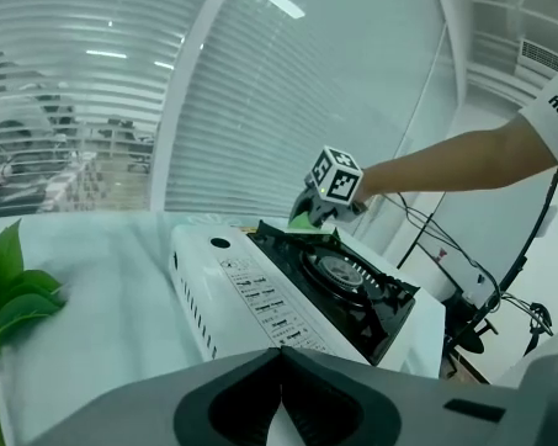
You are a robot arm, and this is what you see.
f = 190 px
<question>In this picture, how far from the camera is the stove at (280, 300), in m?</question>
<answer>Roughly 0.150 meters</answer>
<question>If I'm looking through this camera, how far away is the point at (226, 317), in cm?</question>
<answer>Roughly 12.0 centimeters</answer>
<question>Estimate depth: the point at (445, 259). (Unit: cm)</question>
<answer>Roughly 108.9 centimeters</answer>
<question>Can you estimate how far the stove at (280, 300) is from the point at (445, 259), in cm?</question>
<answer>Roughly 154.5 centimeters</answer>
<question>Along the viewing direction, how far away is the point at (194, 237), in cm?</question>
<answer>Roughly 19.8 centimeters</answer>
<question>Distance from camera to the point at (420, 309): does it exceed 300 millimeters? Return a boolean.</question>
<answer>True</answer>
